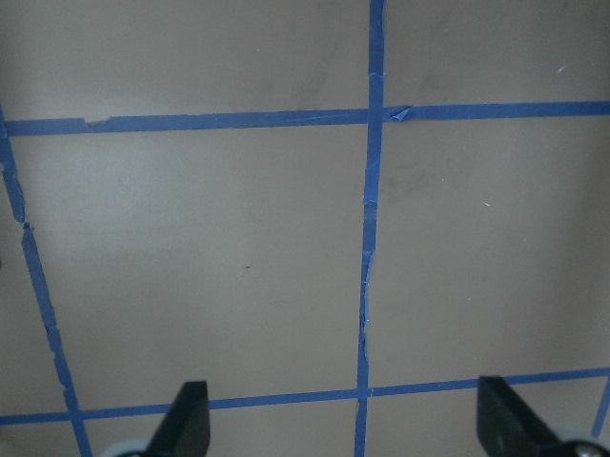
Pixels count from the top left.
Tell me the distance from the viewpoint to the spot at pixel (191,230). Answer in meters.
Looks like 0.316 meters.

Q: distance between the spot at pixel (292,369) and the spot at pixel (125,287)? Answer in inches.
roughly 5.9 inches

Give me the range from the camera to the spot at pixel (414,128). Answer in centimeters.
Roughly 30.2 centimeters.

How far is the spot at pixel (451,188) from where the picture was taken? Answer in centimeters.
Close to 32.2 centimeters.

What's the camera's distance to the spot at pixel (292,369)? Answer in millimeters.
370 millimeters or so.

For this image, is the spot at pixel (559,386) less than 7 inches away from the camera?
No

